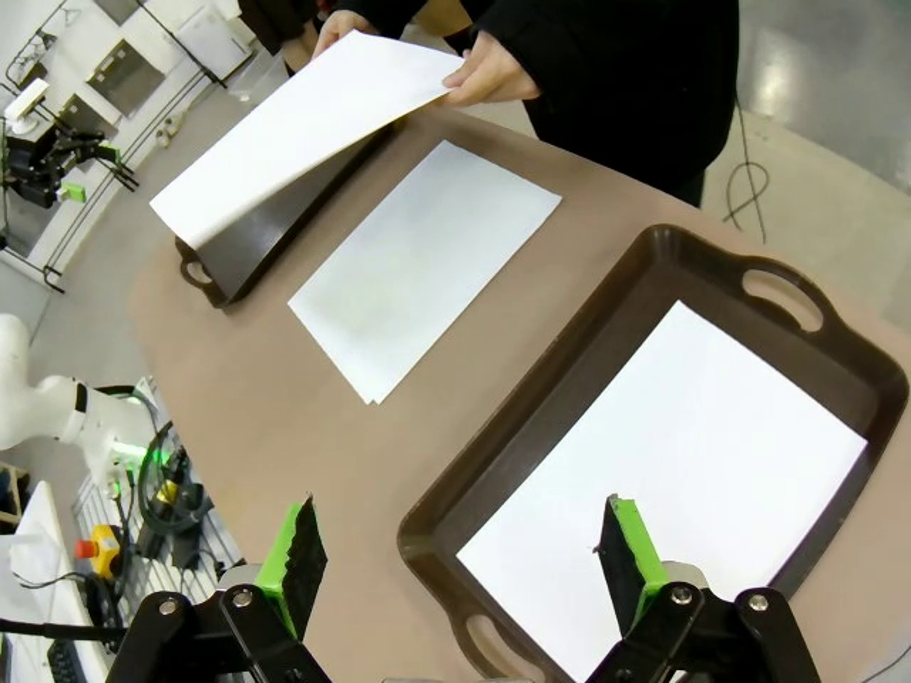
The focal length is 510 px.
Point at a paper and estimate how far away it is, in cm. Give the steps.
Pixel: (385, 298)
Edge pixels: (331, 356), (500, 168)
Span in the image = √((500 - 331)² + (356 - 168)²) = 253 px
True span ≈ 29.9 cm
Distance = focal length × true span / span in the image = 510 × 29.9 / 253 = 60.3 cm
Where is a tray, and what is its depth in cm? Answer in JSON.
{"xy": [669, 266], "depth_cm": 44.8}
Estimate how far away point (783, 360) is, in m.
0.373
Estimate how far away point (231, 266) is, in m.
0.732
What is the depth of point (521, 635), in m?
0.376
